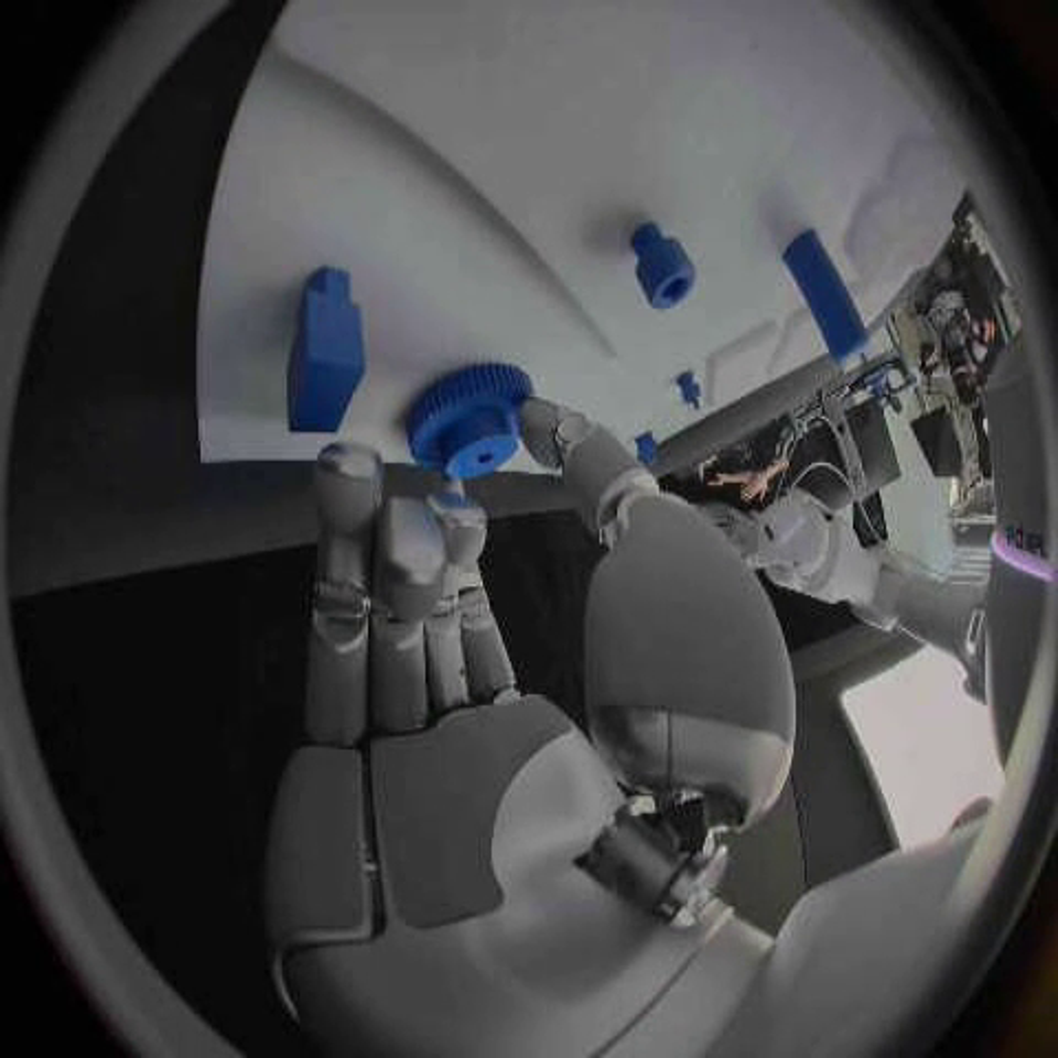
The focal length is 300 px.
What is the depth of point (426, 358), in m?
0.093
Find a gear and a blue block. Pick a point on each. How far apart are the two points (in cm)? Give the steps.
Gear: at (468, 415), depth ≈ 11.3 cm
Blue block: at (327, 349), depth ≈ 4.5 cm
Offset in the image plane ≈ 1.8 cm
Depth offset = 11.3 - 4.5 = 6.8 cm
Distance = √(offset in the image plane² + depth offset²) = √(1.8² + 6.8²) = 7.0 cm
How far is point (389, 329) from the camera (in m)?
0.075
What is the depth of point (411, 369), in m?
0.095
